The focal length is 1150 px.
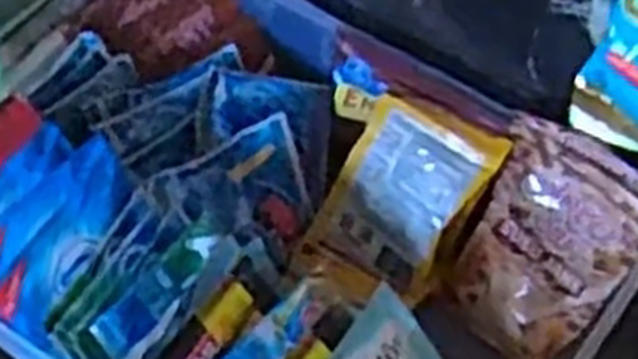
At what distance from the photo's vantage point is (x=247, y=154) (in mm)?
607

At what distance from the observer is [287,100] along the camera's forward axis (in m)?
0.640

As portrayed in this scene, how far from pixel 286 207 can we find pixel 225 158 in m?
0.049

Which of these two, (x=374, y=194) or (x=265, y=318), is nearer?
(x=265, y=318)

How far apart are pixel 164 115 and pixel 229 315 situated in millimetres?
139

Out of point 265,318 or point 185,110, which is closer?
point 265,318

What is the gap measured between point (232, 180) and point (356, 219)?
2.81 inches

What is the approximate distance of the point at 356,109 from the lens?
0.646 m

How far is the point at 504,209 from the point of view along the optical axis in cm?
60.8

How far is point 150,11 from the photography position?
647 mm

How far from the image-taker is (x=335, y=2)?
25.65 inches

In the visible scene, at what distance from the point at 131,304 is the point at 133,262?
0.020 m

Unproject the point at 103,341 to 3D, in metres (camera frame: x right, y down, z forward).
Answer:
(-0.096, 0.072, 0.509)

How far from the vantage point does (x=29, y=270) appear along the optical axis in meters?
0.507

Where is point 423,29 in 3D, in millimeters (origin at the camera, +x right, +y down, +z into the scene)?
(56, -80, 629)

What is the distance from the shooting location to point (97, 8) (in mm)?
629

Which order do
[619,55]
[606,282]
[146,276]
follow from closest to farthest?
[619,55] → [146,276] → [606,282]

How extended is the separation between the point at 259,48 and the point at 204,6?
3.9cm

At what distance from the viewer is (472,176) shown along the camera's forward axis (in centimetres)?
59.6

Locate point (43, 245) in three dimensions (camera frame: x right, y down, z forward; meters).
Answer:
(-0.124, 0.029, 0.512)

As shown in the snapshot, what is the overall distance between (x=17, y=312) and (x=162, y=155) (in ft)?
0.456

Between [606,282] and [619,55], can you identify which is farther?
[606,282]

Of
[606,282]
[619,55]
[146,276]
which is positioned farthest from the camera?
[606,282]
